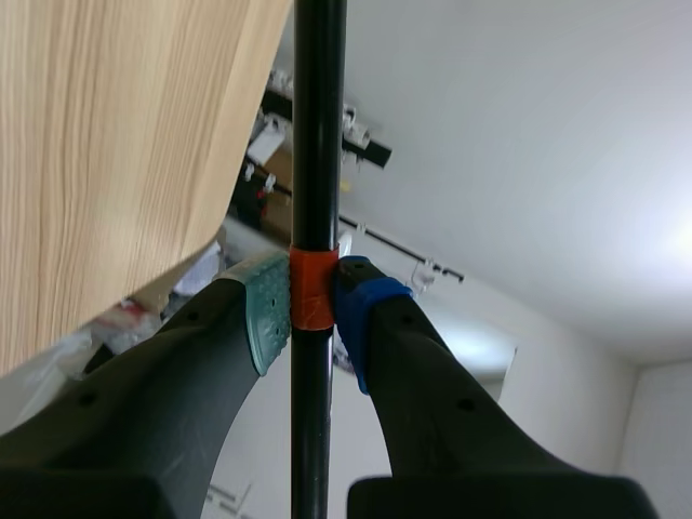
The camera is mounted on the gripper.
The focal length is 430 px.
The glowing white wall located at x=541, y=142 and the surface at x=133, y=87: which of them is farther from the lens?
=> The glowing white wall located at x=541, y=142
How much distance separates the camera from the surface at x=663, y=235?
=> 5.0 feet
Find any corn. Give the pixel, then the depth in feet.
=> No corn in this image
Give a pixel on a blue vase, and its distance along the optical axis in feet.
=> Not in view
